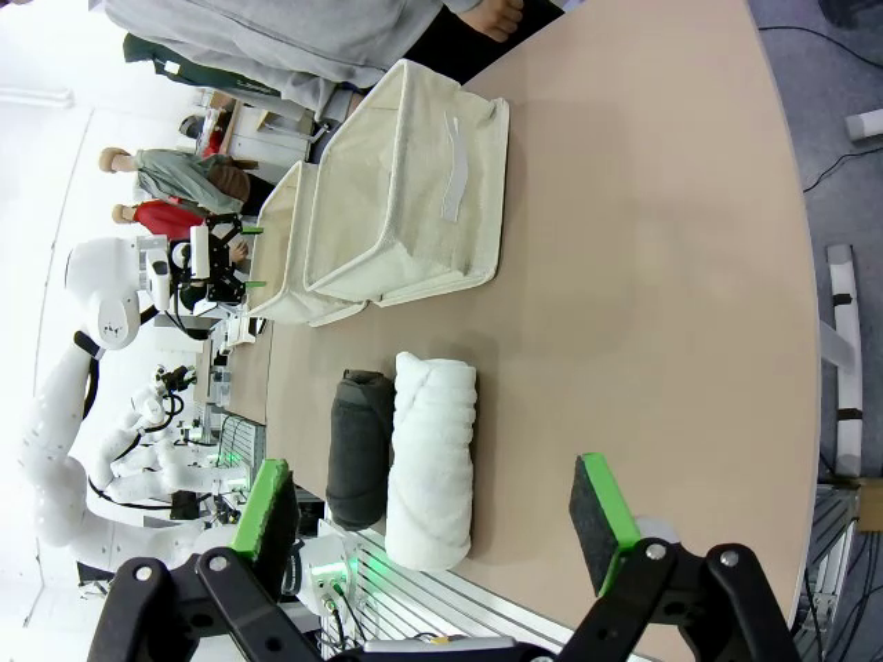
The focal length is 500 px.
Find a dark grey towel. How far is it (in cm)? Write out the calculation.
Pixel: (363, 406)
Endpoints: (353, 530), (365, 372)
Span in the image = sqrt((365 - 353)^2 + (530 - 372)^2) = 158 px
Physical span ≈ 21.0 cm
Depth = focal length * physical span / span in the image = 500 * 21.0 / 158 = 66.5 cm
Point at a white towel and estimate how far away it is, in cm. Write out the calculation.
Pixel: (431, 475)
Endpoints: (426, 570), (436, 359)
Span in the image = sqrt((436 - 426)^2 + (570 - 359)^2) = 211 px
Physical span ≈ 20.8 cm
Depth = focal length * physical span / span in the image = 500 * 20.8 / 211 = 49.3 cm
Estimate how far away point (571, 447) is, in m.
0.40
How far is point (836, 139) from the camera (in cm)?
87.7
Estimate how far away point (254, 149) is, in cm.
347.5
